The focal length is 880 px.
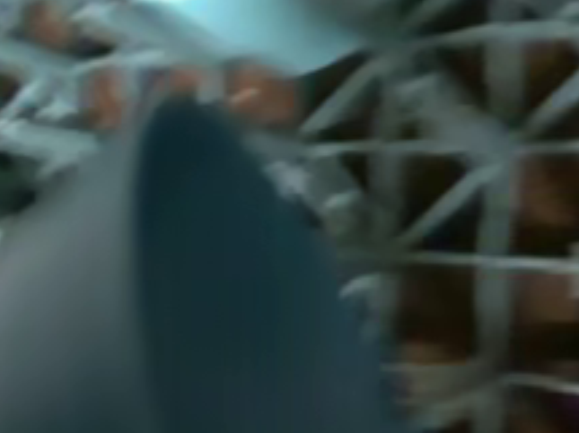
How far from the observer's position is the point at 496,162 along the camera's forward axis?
0.995 feet

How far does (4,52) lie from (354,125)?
145 millimetres

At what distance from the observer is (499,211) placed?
11.94 inches

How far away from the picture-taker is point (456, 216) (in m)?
0.308

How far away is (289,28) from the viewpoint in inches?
10.92

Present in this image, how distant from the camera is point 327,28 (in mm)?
288

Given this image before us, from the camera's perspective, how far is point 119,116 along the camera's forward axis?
377mm

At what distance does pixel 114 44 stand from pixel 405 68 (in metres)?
0.134

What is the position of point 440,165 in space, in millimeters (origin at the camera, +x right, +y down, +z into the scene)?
(50, -17, 311)

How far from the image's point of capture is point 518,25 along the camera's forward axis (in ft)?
0.988

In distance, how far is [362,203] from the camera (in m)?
0.322

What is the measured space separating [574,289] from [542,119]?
0.182 ft

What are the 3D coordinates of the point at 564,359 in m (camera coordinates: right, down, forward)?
(0.086, 0.046, 0.294)

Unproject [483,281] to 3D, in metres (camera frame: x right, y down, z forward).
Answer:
(0.063, 0.022, 0.305)

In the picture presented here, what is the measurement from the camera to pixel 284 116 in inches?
13.51
